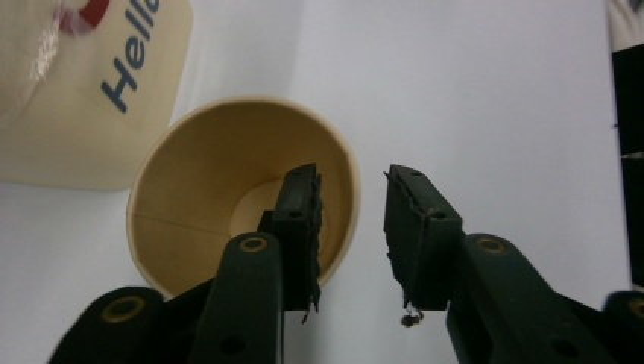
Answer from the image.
farther item, the spot at pixel (85, 14) vs the spot at pixel (621, 258): spot at pixel (621, 258)
closest to lens, the spot at pixel (44, 134) or the spot at pixel (134, 29): spot at pixel (44, 134)
the spot at pixel (22, 114)/the spot at pixel (360, 223) farther from lens: spot at pixel (360, 223)
the spot at pixel (213, 79) z distance from camera (centimeters): 20.7
Euclidean distance the spot at pixel (44, 134) to the spot at pixel (621, 258) (centimeters): 27.6
